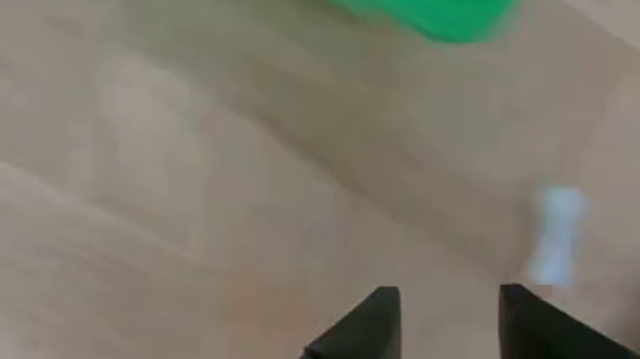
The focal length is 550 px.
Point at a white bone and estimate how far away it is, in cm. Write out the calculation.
Location: (554, 236)
Opposite edges: (548, 283), (564, 187)
Size in the image = √((564 − 548)² + (283 − 187)²) = 97 px
Physical size ≈ 2.5 cm
Distance = focal length × physical size / size in the image = 550 × 2.5 / 97 = 14.2 cm
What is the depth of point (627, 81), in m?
0.139
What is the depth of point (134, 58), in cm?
12.3
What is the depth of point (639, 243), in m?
0.142
